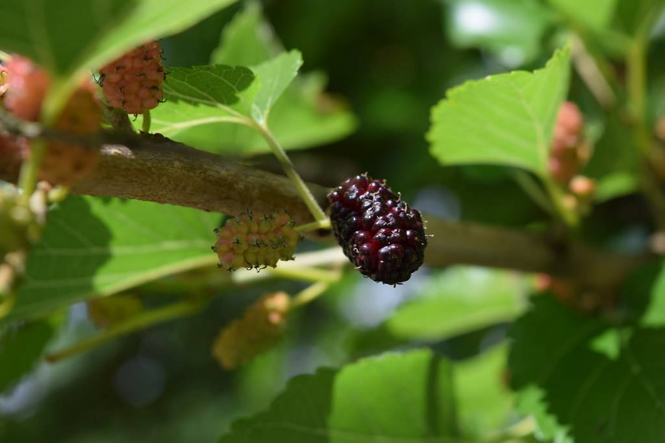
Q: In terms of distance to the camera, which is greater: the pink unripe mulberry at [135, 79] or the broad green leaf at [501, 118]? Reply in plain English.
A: the broad green leaf
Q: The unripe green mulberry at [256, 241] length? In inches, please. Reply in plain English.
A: 0.6 inches.
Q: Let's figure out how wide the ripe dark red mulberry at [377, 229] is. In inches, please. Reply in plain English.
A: Close to 0.5 inches.
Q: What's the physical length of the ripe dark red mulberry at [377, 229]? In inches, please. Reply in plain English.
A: Approximately 0.7 inches.
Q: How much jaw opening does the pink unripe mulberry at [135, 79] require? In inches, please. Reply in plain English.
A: It's about 0.4 inches across.
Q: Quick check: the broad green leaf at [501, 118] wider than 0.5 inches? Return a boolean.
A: True
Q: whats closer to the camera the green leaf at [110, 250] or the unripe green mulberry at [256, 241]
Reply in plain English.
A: the unripe green mulberry
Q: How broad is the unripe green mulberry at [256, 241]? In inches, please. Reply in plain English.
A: I'd say 0.4 inches.
